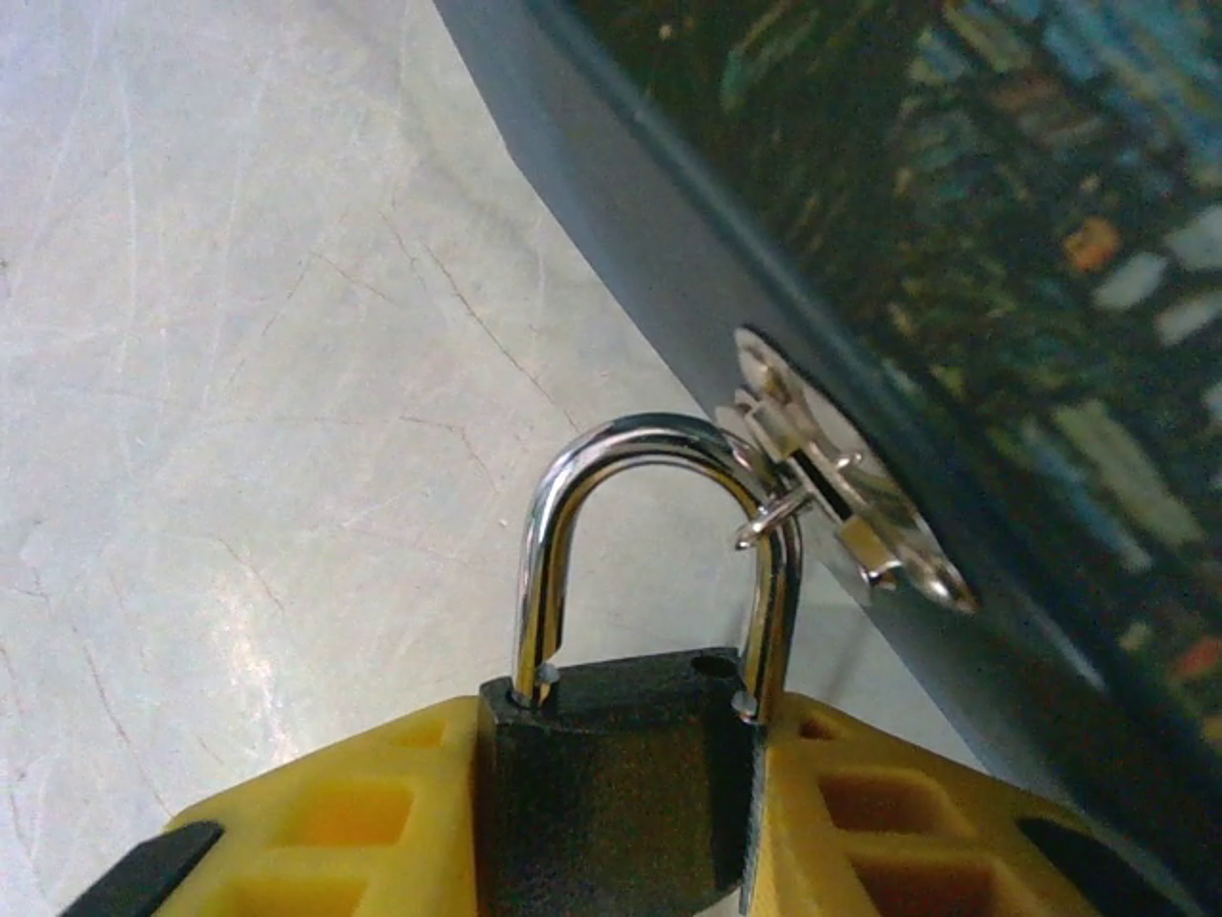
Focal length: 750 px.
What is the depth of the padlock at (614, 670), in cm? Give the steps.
Real size: about 2.9 cm
Opposite edges: (515, 651), (775, 703)
Size in the image = sqrt((775 - 515)^2 + (703 - 651)^2) = 265 px
Distance from the camera = focal length * real size / size in the image = 750 * 2.9 / 265 = 8.2 cm
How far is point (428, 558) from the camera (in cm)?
12.1
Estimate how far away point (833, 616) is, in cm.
11.0
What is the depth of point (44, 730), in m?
0.127
